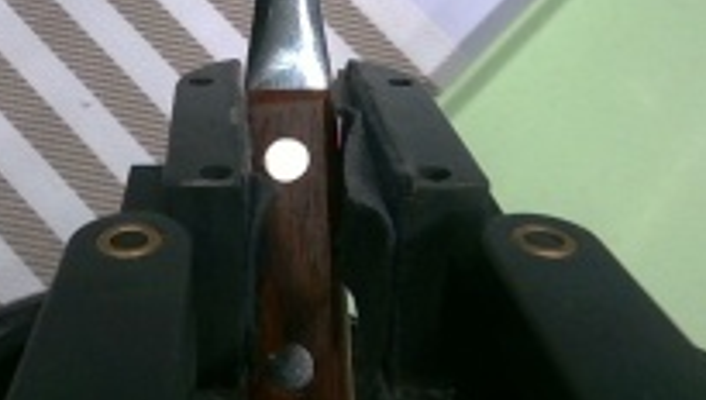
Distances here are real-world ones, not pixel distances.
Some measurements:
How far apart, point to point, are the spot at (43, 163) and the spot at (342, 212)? 137 millimetres
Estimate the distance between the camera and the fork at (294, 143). 99 millimetres
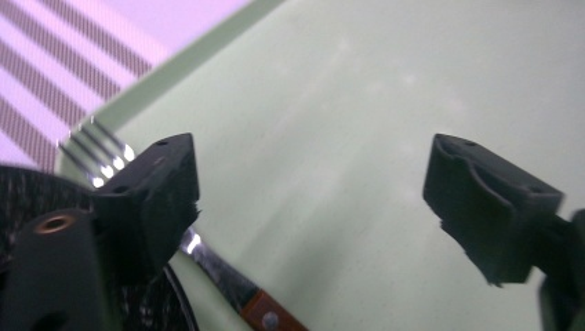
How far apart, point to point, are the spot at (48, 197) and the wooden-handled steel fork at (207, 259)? 68 millimetres
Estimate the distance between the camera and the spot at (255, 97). 171 millimetres
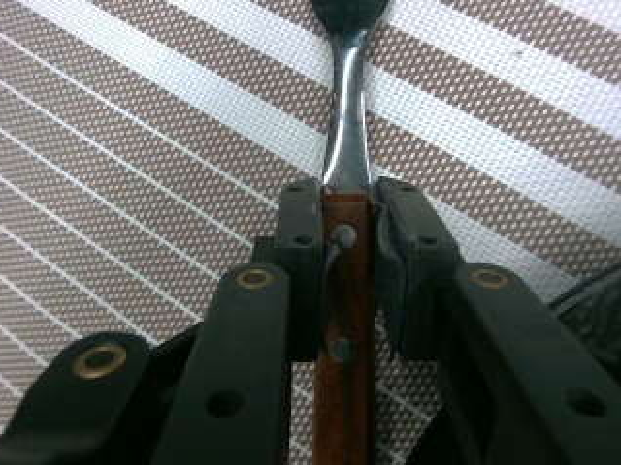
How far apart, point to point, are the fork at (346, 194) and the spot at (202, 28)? 70 millimetres
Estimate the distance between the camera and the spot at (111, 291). 127 millimetres
